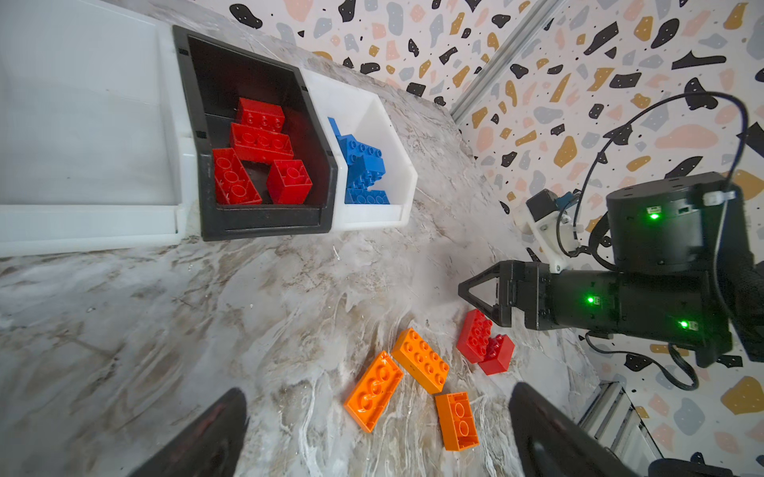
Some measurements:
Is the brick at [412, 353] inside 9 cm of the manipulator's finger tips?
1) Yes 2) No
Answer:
2) No
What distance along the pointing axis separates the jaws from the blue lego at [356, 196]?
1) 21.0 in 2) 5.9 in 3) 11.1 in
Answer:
3) 11.1 in
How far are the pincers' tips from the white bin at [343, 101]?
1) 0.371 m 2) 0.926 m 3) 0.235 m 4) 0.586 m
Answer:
1) 0.371 m
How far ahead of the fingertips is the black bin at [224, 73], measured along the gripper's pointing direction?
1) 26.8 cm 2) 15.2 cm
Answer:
1) 26.8 cm
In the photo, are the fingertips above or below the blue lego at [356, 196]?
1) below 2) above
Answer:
1) below
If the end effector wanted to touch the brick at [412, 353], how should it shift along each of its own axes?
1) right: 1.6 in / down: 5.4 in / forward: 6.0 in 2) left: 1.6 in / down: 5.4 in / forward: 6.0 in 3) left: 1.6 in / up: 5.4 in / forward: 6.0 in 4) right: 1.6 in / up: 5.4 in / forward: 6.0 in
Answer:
1) right: 1.6 in / down: 5.4 in / forward: 6.0 in
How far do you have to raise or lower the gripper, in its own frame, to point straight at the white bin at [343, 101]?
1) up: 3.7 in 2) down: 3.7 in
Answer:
1) up: 3.7 in
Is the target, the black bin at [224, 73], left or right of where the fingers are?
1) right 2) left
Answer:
2) left
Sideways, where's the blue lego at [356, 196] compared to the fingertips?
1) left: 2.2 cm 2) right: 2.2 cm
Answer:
1) left: 2.2 cm
